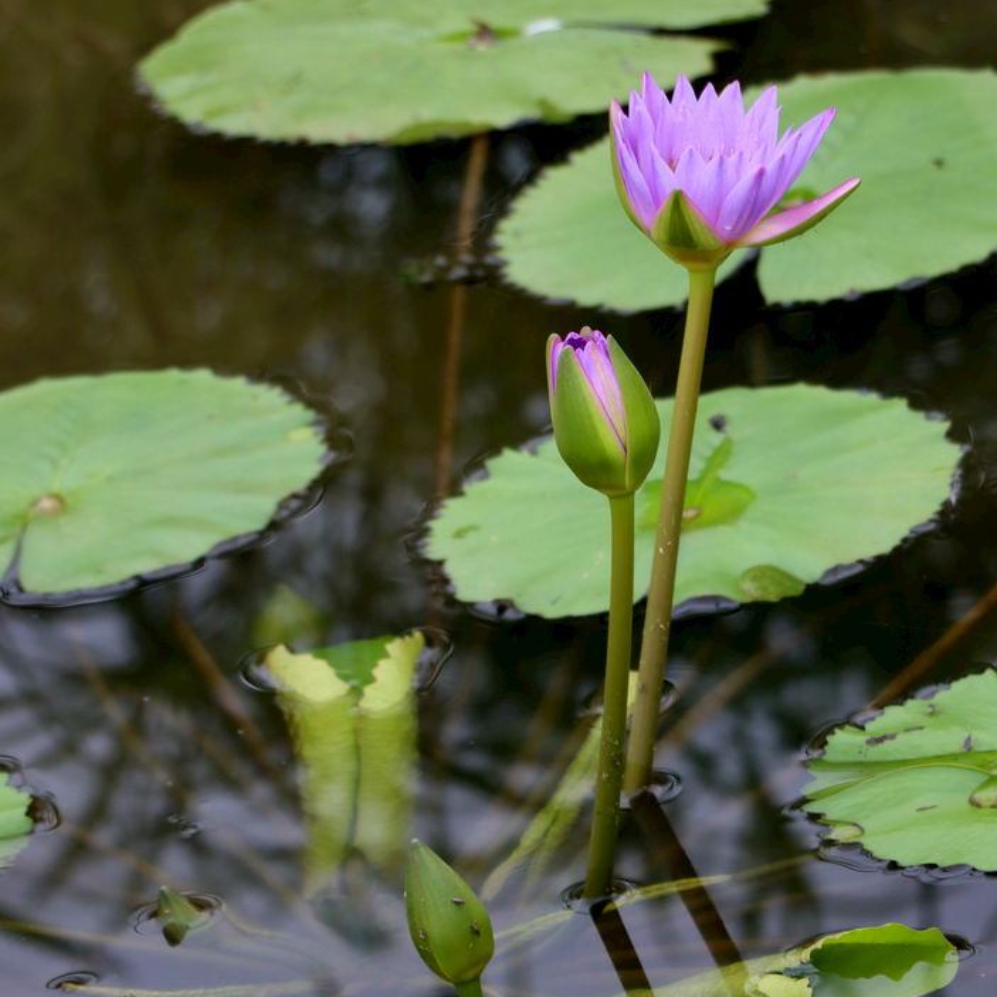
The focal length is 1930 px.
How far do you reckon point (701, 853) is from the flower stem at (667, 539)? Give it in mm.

approximately 138mm

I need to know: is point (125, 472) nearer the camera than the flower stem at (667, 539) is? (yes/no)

no

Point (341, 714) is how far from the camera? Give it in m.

approximately 0.845m

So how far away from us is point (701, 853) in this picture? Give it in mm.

approximately 785mm

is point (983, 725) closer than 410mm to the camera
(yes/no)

no

